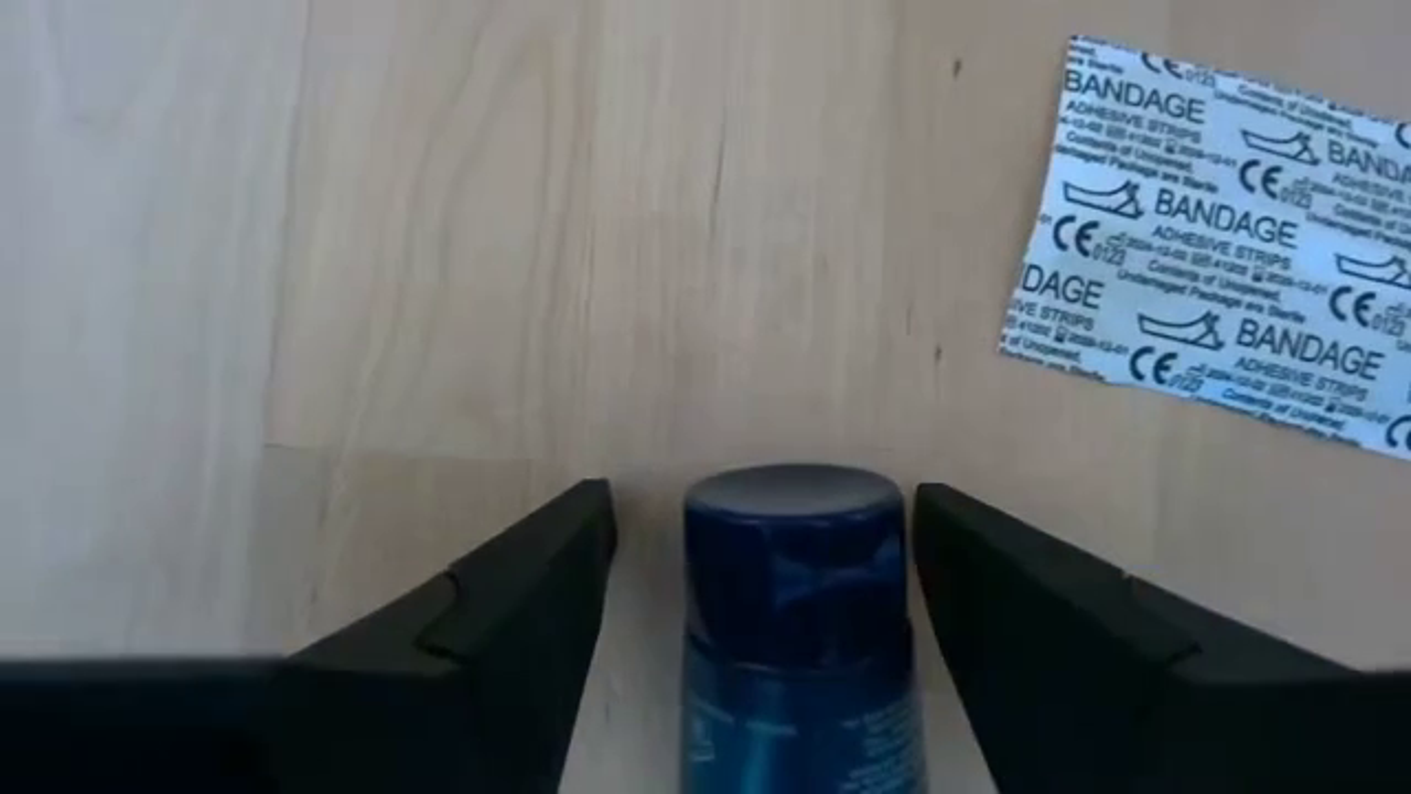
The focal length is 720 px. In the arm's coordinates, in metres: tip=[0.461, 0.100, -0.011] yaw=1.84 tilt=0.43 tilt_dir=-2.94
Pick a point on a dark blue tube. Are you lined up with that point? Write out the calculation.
Dark blue tube: at (796, 607)
Spot straight below the gripper: (772, 513)
Gap right in the image ≈ -0.001 m
Gap up in the image ≈ -0.008 m
Image right, in the arm's axes = (cos(yaw), sin(yaw)) = (cos(1.84), sin(1.84)) = (-0.266, 0.964)
Image up, in the arm's axes = (-sin(yaw), cos(yaw)) = (-0.964, -0.266)
Move = gap right × image right + gap up × image up = -0.001 × (-0.266, 0.964) + (-0.008) × (-0.964, -0.266) = (0.008, 0.001) m
Goal = tip + move = (0.461, 0.100) + (0.008, 0.001) = (0.469, 0.101) m
Length of the move = √(0.008² + 0.001²) = 0.008 m
Lined up (within 0.02 m)? 0.008 < 0.02, so yes
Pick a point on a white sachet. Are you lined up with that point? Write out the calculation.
White sachet: at (1222, 250)
Spot straight below the gripper: (772, 513)
Gap right in the image ≈ 0.072 m
Gap up in the image ≈ 0.041 m
Image right, in the arm's axes = (cos(yaw), sin(yaw)) = (cos(1.84), sin(1.84)) = (-0.266, 0.964)
Image up, in the arm's axes = (-sin(yaw), cos(yaw)) = (-0.964, -0.266)
Move = gap right × image right + gap up × image up = 0.072 × (-0.266, 0.964) + 0.041 × (-0.964, -0.266) = (-0.059, 0.059) m
Goal = tip + move = (0.461, 0.100) + (-0.059, 0.059) = (0.402, 0.159) m
Length of the move = √((-0.059)² + 0.059²) = 0.083 m
Lined up (within 0.02 m)? 0.083 ≥ 0.02, so no
